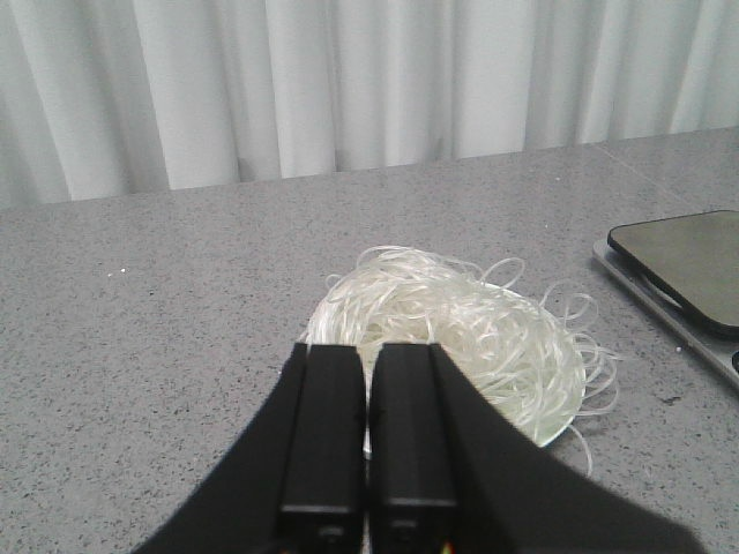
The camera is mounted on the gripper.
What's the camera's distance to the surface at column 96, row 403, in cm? 38.0 centimeters
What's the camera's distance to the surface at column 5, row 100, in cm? 63.0 centimeters
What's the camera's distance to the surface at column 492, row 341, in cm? 31.4 centimeters
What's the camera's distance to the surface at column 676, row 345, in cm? 39.8 centimeters
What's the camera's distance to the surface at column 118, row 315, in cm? 46.5 centimeters
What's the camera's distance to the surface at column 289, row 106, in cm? 65.5 centimeters
